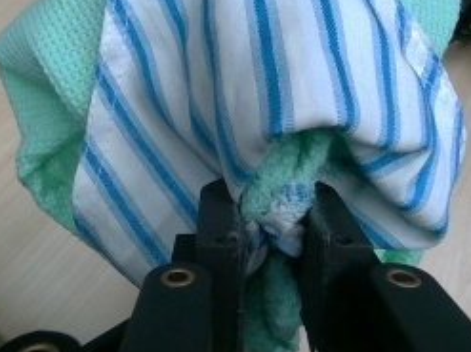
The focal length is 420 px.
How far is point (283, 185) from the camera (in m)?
0.09
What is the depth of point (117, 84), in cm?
9.8
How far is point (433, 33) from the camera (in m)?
0.11
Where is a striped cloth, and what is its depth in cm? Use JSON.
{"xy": [264, 50], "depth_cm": 7.7}
